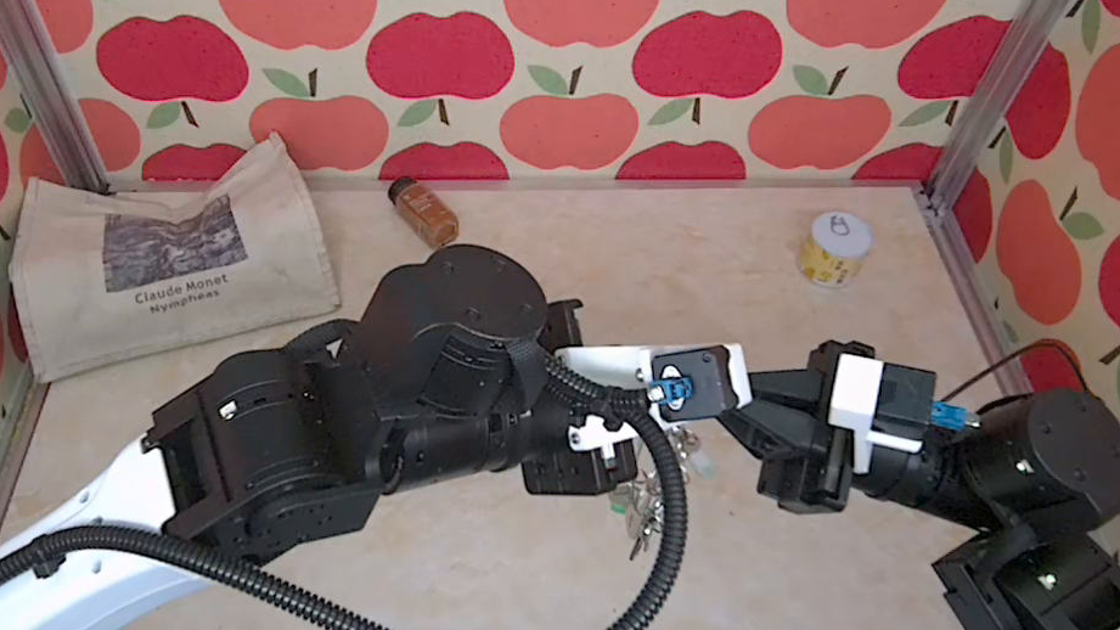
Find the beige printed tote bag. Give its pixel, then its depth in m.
(100, 281), 1.036 m
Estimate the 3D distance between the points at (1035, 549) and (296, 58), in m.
0.940
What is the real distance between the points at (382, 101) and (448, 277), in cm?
85.4
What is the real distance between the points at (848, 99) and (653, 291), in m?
0.370
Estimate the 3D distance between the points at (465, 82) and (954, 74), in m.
0.627
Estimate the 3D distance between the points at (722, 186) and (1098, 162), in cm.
43.8
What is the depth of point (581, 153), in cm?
125.4
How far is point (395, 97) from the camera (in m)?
1.186
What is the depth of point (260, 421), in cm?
37.8
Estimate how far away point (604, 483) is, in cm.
45.2
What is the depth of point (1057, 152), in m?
1.030
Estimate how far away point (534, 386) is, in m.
0.447
